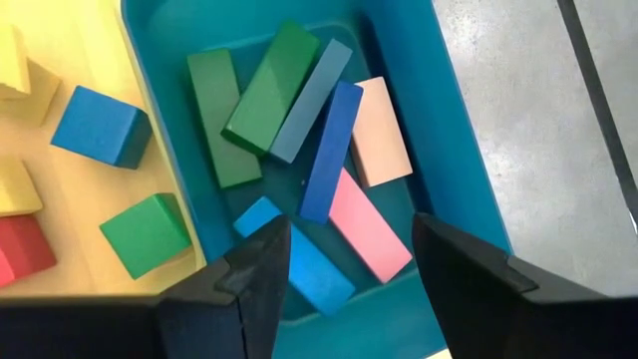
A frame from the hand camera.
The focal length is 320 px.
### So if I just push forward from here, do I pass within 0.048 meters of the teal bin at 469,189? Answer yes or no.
No

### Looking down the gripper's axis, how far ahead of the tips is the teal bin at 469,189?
5.1 centimeters

